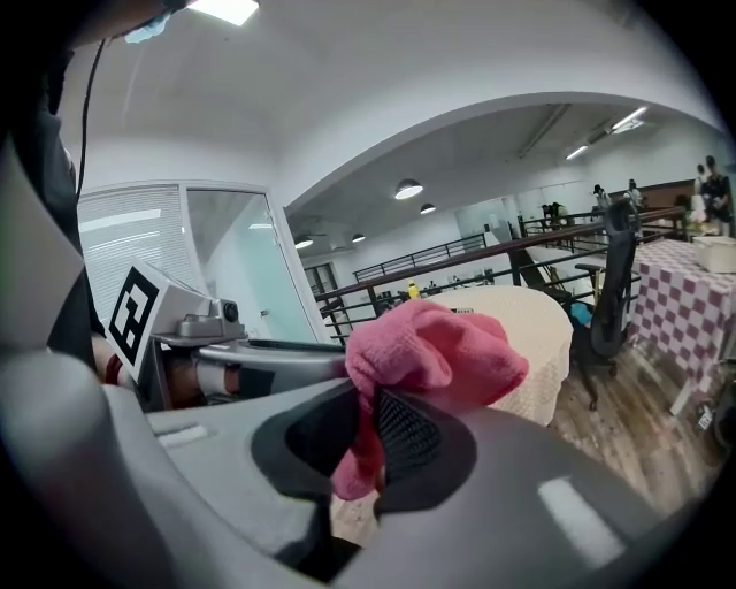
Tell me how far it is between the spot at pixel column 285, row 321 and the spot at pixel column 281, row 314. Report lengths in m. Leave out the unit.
0.117

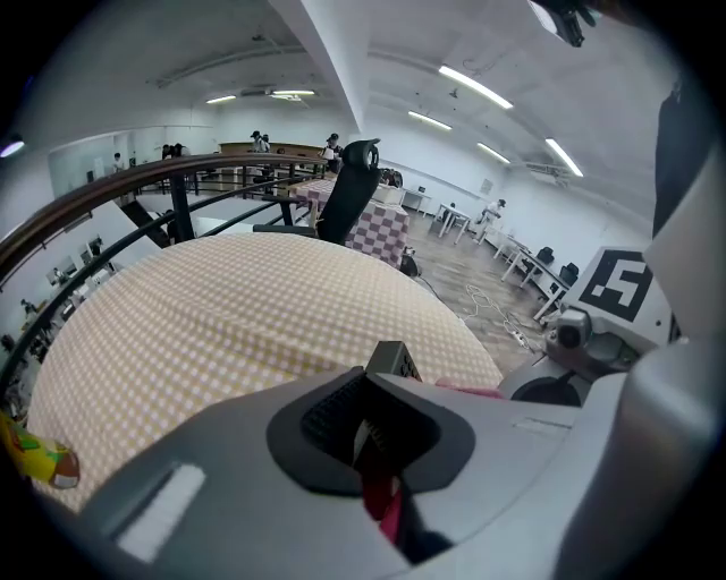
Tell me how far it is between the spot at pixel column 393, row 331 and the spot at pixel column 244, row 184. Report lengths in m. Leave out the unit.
3.976

